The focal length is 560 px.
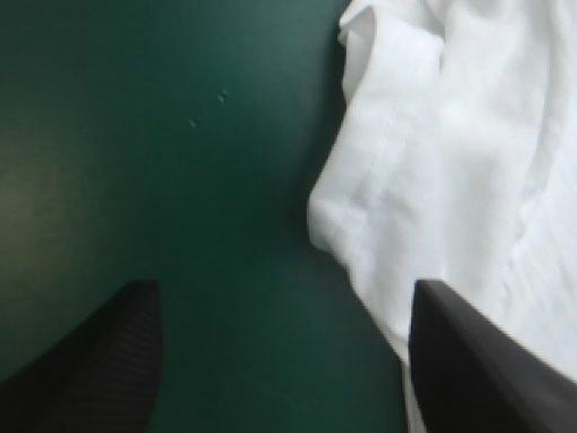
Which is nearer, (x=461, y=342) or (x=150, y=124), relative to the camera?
(x=461, y=342)

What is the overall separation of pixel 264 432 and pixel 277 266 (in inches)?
2.44

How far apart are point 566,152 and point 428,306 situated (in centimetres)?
12.4

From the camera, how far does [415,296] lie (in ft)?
0.379

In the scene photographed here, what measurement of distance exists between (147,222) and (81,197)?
2.4cm

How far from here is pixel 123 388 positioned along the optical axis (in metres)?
0.098

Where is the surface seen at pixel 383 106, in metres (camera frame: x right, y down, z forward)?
(0.033, -0.038, 0.194)

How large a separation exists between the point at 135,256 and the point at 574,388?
0.153 m

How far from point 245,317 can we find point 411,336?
97mm

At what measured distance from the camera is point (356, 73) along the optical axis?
0.631ft

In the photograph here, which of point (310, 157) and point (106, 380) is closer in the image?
point (106, 380)

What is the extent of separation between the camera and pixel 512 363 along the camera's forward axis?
8.6cm

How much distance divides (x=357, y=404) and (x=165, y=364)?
0.072 meters

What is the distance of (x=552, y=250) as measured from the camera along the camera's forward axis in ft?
0.662

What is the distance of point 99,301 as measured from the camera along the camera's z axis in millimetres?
204

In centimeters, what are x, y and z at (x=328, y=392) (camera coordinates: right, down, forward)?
(1.5, 6.4, 21.2)

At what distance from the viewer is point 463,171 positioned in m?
0.198

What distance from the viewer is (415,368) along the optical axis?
11.8cm

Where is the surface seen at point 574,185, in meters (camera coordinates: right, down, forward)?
(0.101, -0.011, 0.201)

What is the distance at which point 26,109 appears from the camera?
0.627ft
